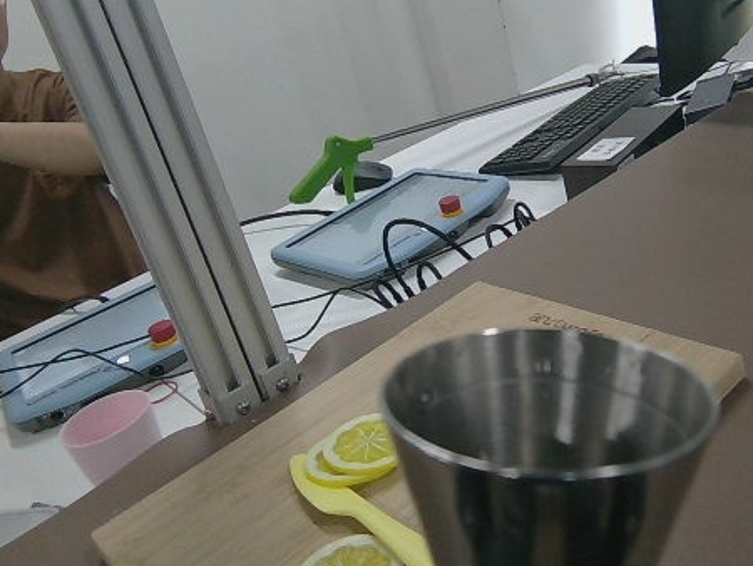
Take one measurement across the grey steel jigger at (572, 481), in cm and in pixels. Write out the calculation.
Physical size ≈ 6.2 cm
Endpoints: (407, 481), (688, 481)
Size in pixels = 688 − 407 = 281 px
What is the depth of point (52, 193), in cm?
139.9
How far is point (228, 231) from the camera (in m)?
0.535
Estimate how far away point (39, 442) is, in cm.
81.0
